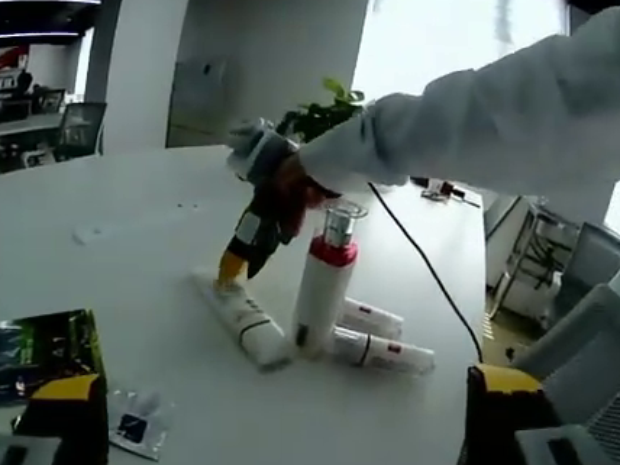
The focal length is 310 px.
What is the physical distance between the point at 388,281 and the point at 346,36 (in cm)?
263.6

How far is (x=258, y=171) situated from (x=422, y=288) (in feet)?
1.121

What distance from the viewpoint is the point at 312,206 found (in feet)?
1.185

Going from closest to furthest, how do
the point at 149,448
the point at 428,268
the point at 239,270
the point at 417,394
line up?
the point at 149,448, the point at 417,394, the point at 239,270, the point at 428,268

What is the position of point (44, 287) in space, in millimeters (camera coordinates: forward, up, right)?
(277, -72, -340)

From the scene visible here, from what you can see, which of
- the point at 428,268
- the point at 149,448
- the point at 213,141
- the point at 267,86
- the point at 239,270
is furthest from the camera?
the point at 213,141

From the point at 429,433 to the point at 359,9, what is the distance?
3.002m

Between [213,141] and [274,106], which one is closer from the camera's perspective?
[274,106]

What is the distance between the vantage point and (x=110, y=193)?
1.950 ft

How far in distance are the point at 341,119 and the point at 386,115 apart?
81.3 centimetres

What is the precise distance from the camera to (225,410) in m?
0.225

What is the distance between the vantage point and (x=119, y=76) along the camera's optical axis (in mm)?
2130

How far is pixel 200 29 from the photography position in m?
3.055

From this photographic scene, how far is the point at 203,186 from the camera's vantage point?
0.752 metres

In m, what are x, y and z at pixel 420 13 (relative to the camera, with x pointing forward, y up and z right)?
(2.006, 1.869, 0.994)

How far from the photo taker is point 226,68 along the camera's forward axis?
302.6cm

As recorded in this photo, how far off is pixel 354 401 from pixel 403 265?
34.2 cm

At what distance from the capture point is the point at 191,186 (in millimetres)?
735

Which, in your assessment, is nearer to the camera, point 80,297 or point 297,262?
point 80,297

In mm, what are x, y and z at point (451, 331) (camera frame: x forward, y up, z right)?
(396, -142, 208)

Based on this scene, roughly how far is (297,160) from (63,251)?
38.1cm

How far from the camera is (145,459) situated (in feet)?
0.517

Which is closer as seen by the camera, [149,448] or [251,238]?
[149,448]
